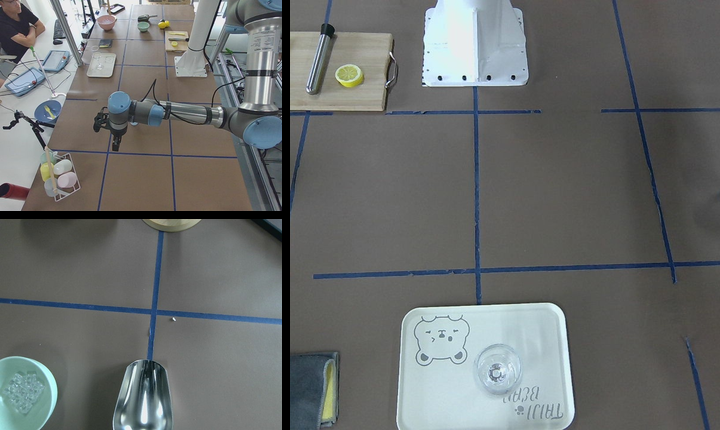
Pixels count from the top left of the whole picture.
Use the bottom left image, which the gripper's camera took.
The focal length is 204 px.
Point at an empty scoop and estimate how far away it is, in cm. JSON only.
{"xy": [143, 398], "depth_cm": 34.8}
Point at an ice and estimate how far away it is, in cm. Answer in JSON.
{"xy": [22, 390], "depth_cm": 38.2}
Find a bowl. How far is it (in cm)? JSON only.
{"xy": [44, 370], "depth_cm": 35.5}
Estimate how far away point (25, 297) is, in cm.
40.8
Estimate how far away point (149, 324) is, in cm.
38.2
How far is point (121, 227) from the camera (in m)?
0.402
